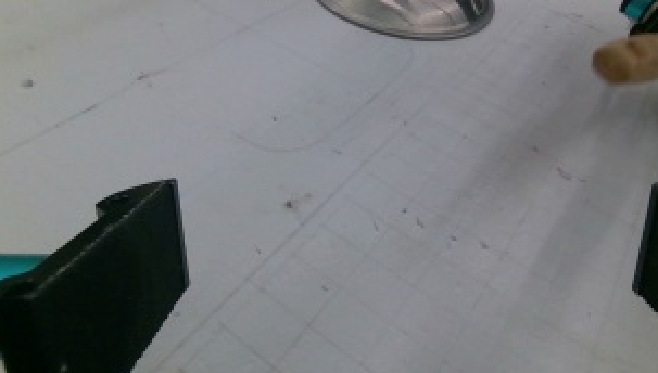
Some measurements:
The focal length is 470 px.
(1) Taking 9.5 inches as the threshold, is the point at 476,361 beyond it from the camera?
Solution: No
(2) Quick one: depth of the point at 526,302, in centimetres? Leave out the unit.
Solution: 19.1
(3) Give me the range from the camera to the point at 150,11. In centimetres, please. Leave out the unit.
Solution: 31.2
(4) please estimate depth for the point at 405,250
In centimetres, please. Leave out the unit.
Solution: 20.3
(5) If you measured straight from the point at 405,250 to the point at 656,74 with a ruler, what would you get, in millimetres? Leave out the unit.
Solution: 177
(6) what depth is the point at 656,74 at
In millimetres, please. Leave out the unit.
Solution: 244
